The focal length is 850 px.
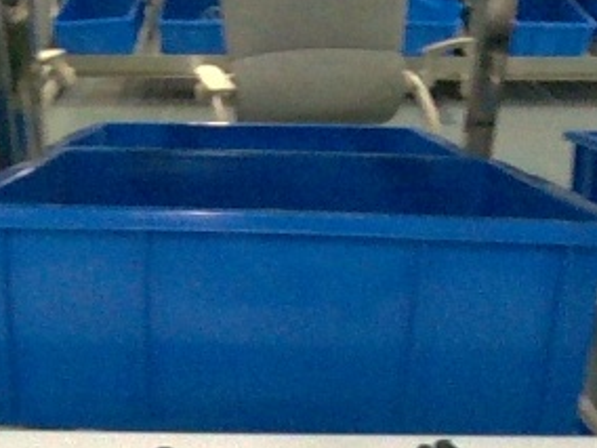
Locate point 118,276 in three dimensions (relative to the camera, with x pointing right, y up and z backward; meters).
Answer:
(-0.123, -0.036, -0.576)

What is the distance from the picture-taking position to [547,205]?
27.74 inches

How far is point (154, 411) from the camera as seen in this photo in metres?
0.602

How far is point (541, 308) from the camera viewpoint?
597 millimetres

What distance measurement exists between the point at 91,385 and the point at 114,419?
0.101 feet

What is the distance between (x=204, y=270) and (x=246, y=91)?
4.476ft

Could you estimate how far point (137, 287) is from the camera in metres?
0.578

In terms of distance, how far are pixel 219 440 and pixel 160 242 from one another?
141 mm

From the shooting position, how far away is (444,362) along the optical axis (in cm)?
60.2

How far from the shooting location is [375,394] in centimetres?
60.5

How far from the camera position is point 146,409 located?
23.64 inches

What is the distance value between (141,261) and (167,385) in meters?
0.095

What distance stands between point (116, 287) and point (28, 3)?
27.74 inches

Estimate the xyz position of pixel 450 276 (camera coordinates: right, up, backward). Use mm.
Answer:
(104, -36, -586)

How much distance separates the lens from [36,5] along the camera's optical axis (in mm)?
1160

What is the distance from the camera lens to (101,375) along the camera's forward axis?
0.594 meters

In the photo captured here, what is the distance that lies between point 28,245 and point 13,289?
3.5cm

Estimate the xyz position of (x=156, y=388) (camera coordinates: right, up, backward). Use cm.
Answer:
(-10.1, -11.8, -59.8)
